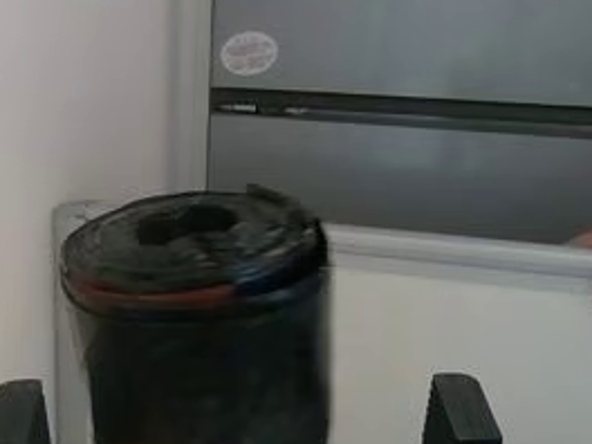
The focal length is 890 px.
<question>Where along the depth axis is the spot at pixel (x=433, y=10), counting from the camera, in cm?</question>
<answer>Around 96.0 cm.</answer>
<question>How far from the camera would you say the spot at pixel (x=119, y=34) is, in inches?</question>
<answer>Around 34.3 in.</answer>
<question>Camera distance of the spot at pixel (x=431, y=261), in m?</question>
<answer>Around 0.675 m.</answer>
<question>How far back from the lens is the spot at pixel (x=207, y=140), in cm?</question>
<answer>Around 102.7 cm.</answer>
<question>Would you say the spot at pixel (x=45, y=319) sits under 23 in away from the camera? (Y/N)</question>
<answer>N.</answer>
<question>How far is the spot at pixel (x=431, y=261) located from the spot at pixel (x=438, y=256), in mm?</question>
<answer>Around 6 mm.</answer>
